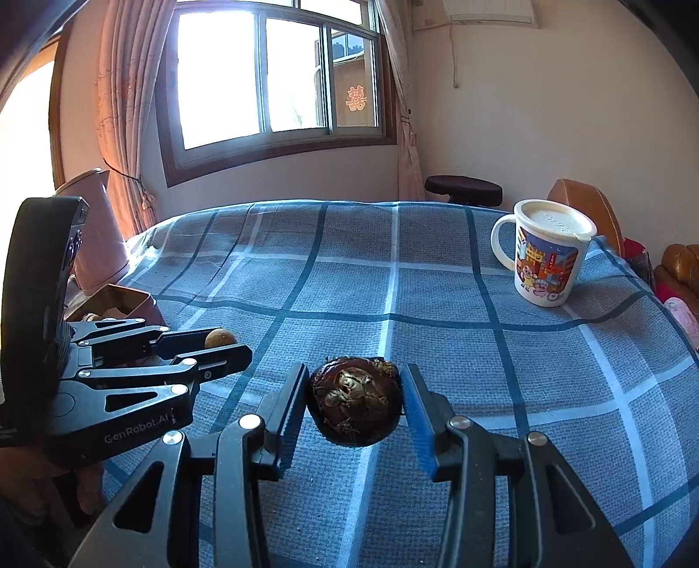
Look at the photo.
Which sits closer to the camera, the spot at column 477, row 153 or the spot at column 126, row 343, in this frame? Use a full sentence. In the depth comparison of the spot at column 477, row 153 and the spot at column 126, row 343, the closer one is the spot at column 126, row 343.
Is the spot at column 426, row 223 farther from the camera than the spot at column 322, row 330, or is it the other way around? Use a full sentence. Of the spot at column 426, row 223 and the spot at column 322, row 330, the one with the larger depth is the spot at column 426, row 223.
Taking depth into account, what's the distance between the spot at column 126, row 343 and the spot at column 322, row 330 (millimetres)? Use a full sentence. The spot at column 322, row 330 lies at a distance from the spot at column 126, row 343 of about 163 millimeters.
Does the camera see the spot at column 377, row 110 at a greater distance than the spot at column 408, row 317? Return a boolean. true
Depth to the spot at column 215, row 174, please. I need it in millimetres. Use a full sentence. From where the picture was taken, the spot at column 215, row 174 is about 1084 millimeters away.
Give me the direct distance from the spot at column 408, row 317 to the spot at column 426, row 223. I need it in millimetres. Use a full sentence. The distance separating the spot at column 408, row 317 and the spot at column 426, row 223 is roughly 160 millimeters.
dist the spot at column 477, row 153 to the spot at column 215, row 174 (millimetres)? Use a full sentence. The Euclidean distance from the spot at column 477, row 153 to the spot at column 215, row 174 measures 2019 millimeters.
